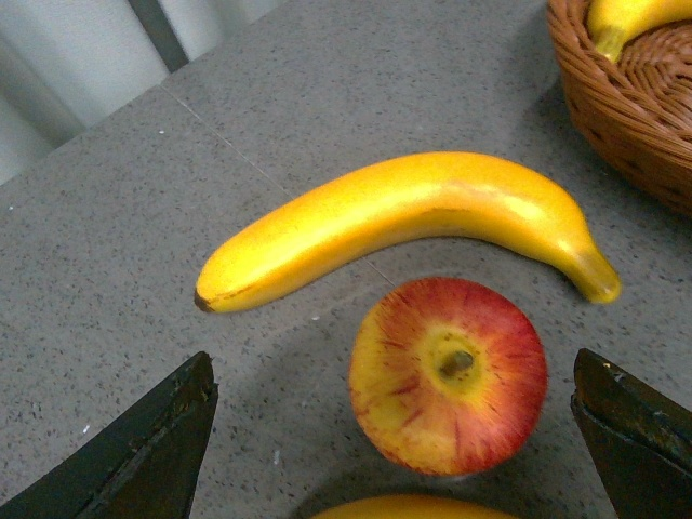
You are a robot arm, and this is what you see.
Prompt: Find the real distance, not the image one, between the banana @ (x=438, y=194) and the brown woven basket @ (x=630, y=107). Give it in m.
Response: approx. 0.084 metres

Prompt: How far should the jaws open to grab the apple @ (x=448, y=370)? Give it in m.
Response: approx. 0.062 metres

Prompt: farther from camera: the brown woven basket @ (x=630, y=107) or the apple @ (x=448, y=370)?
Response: the brown woven basket

